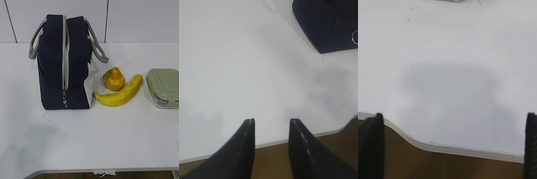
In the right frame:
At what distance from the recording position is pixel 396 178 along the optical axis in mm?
1150

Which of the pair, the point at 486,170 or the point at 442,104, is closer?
the point at 442,104

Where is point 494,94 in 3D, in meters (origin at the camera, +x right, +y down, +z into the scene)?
(0.050, 0.006, 0.366)

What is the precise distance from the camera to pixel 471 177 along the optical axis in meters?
1.153

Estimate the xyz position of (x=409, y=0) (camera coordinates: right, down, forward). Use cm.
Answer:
(-4.8, -11.4, 43.7)

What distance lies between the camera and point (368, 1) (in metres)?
0.434

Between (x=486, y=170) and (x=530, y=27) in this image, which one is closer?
(x=530, y=27)

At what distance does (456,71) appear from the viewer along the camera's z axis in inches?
14.99

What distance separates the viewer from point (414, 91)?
0.366 meters

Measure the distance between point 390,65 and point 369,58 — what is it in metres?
0.026

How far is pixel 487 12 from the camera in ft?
1.408

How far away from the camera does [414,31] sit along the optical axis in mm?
409

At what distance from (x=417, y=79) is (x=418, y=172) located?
837 mm

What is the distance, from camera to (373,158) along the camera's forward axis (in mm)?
107

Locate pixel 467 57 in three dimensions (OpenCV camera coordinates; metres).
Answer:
(0.023, -0.036, 0.391)

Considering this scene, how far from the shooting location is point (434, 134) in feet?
1.121

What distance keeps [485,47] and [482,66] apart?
0.091ft

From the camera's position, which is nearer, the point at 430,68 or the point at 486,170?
the point at 430,68

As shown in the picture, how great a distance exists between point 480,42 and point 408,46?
8.5cm

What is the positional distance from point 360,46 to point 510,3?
0.640 feet

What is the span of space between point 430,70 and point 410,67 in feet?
0.073
